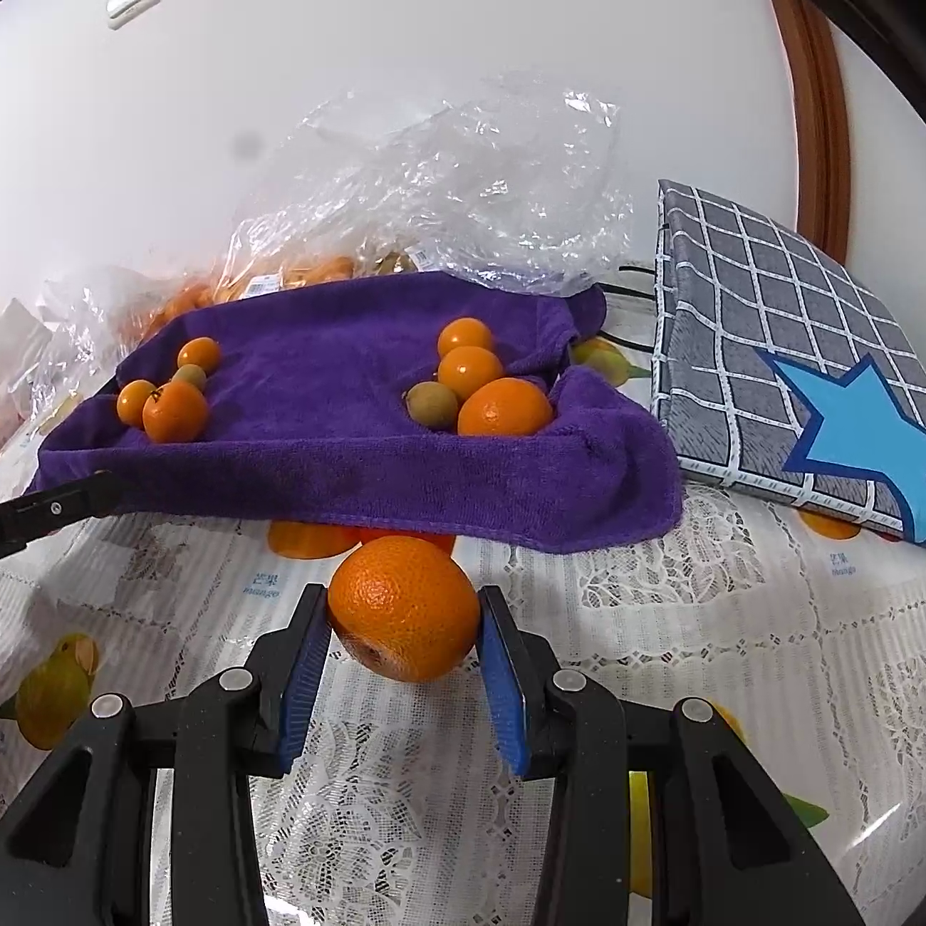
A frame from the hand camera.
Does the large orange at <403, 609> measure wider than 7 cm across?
No.

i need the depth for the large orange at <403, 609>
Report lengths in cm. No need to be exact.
10 cm.

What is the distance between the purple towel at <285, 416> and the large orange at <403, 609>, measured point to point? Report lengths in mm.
175 mm.

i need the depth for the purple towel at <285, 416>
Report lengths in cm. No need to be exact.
25 cm.

